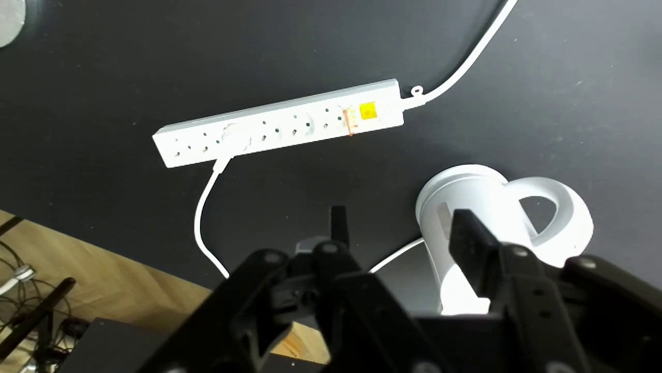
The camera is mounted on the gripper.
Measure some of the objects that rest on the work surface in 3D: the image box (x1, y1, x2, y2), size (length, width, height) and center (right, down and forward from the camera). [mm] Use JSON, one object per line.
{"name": "white power strip", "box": [153, 79, 403, 167], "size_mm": [320, 59, 39], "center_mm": [-71, -83, 496]}

